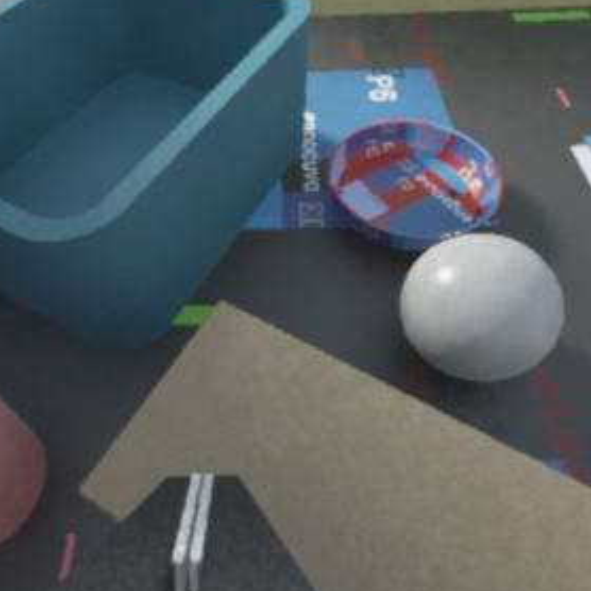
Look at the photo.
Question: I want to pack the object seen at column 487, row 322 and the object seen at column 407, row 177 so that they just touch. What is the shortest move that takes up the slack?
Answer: About 1.5 cm

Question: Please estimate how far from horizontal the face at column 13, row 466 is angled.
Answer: About 85 deg

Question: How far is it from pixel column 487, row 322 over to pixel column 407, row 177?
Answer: About 12.5 cm

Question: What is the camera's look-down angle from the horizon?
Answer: About 58 deg

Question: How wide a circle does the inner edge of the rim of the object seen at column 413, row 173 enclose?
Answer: About 8.2 cm

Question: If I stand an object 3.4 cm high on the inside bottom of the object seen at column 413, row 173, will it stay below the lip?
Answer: No

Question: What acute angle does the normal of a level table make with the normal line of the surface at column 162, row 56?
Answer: About 90 deg

